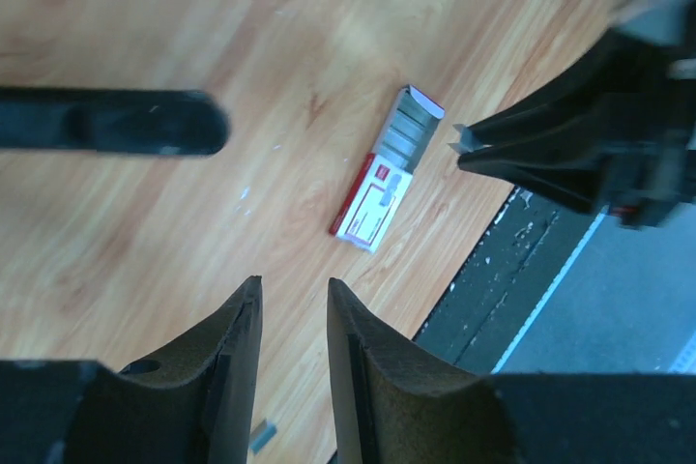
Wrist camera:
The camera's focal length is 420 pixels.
Prompt: At what distance from the camera does the red-and-white box at pixel (379,188) appear?
Response: 31.1 centimetres

Prompt: What is the real-world size of the red-and-white box at pixel (379,188) at its longest?
Response: 12.0 centimetres

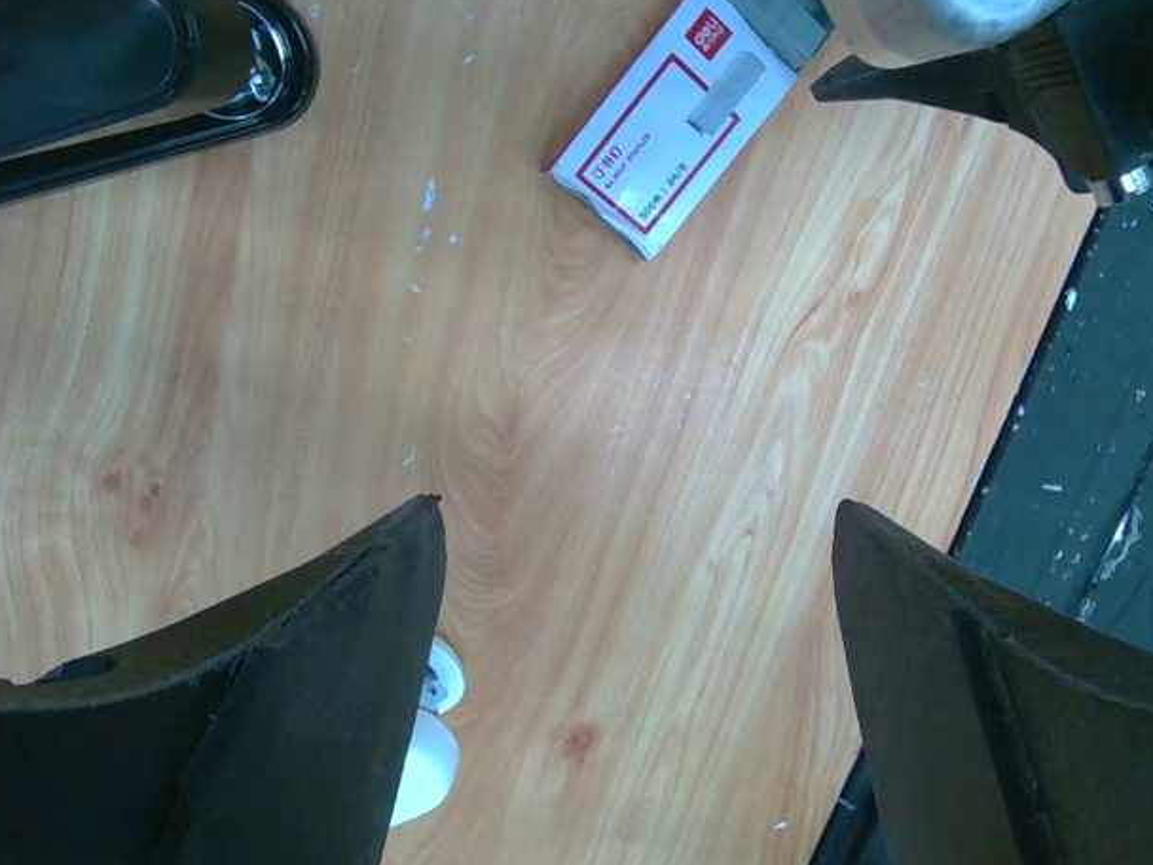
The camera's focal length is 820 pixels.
Prompt: At what distance from the camera does the red-and-white box at pixel (704,86) appear?
Response: 22.8 centimetres

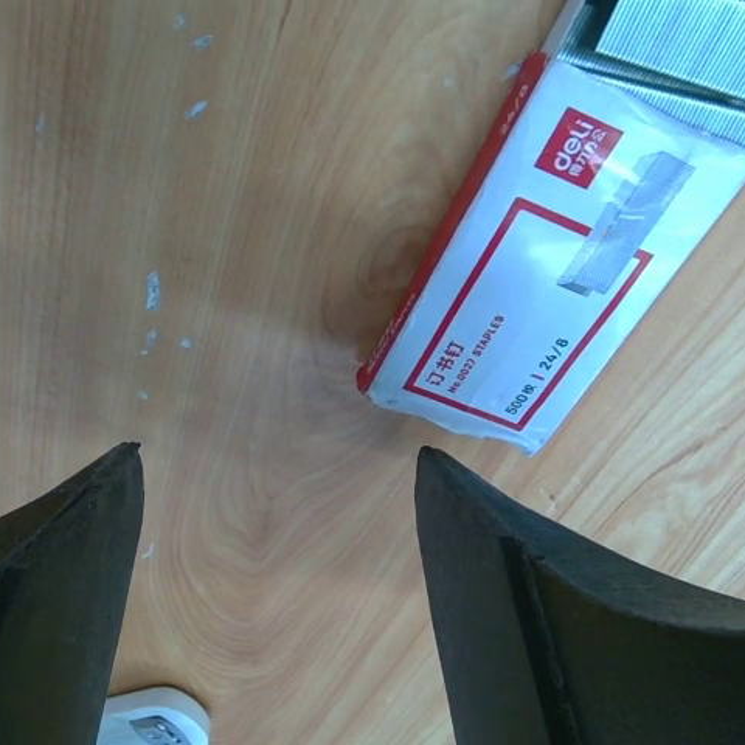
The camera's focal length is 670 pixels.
Prompt: At what distance from the camera does the red-and-white box at pixel (602,185) appear?
Response: 10.9 centimetres

